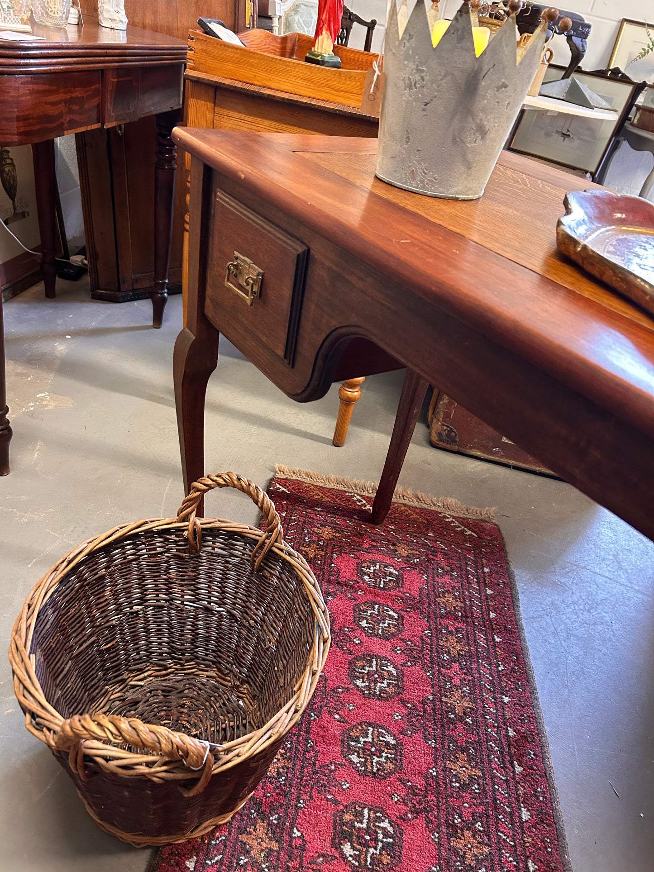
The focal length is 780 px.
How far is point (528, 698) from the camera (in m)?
1.383
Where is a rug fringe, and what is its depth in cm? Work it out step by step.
Pixel: (398, 494)
Edges: (274, 468), (496, 519)
Size in pixels = sqrt((496 - 274)**2 + (519 - 468)**2) = 228 px
True size ~ 52.4 cm
Depth = focal length * true size / size in pixels = 780 * 52.4 / 228 = 179.3 cm
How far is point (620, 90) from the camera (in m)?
2.513
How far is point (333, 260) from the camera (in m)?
0.947
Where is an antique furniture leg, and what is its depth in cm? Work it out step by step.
Pixel: (193, 335)
Edges: (199, 163), (199, 516)
Size in pixels = 516 - 163 = 353 px
True size ~ 58.1 cm
Depth = focal length * true size / size in pixels = 780 * 58.1 / 353 = 128.4 cm
